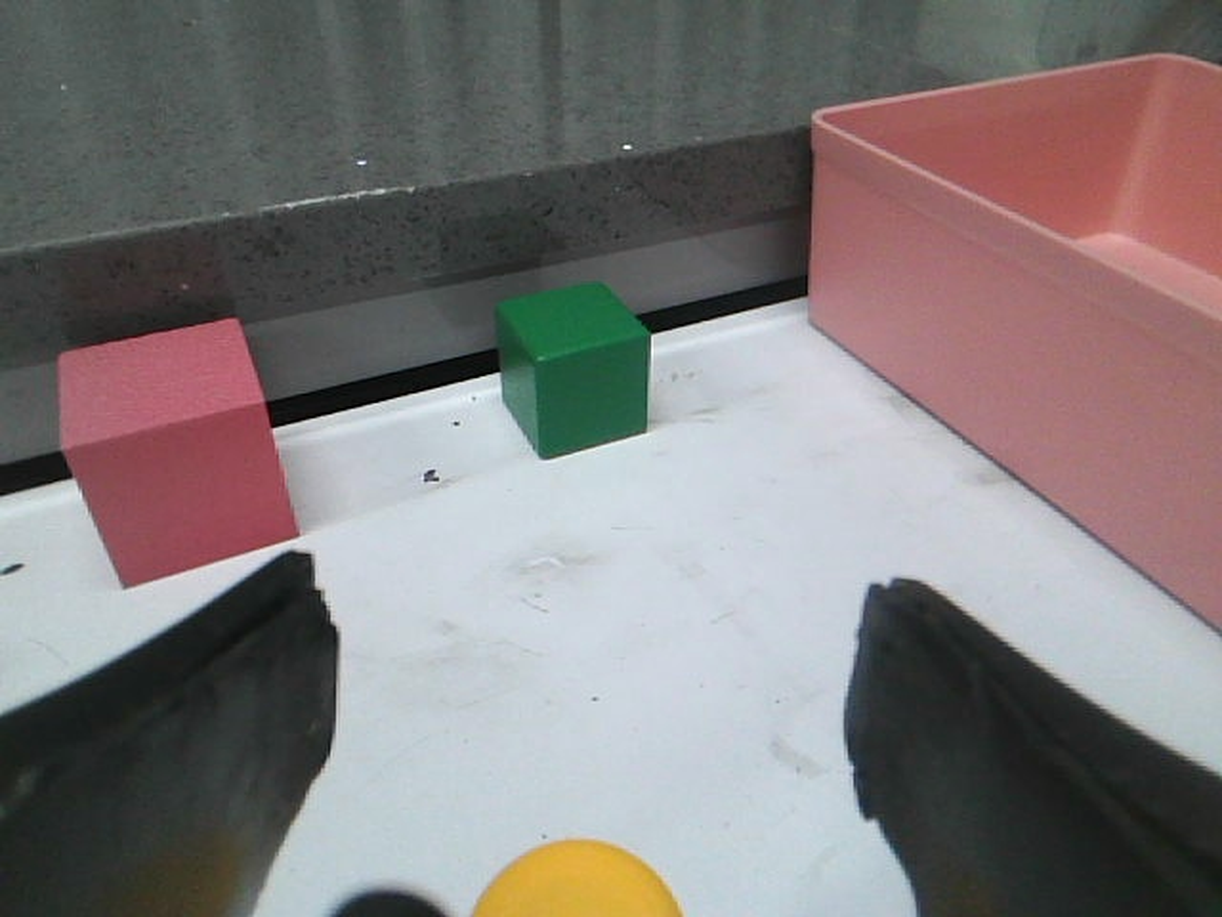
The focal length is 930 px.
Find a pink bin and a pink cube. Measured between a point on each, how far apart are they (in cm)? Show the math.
Pink bin: at (1016, 253), depth ≈ 32.5 cm
Pink cube: at (167, 444), depth ≈ 29.7 cm
Gap in the image plane ≈ 28.7 cm
Depth gap = 32.5 - 29.7 = 2.8 cm
Distance = sqrt(gap in the image plane^2 + depth gap^2) = sqrt(28.7^2 + 2.8^2) = 28.8 cm
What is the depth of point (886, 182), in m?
0.376
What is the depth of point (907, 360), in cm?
39.8
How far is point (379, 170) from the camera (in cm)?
37.8
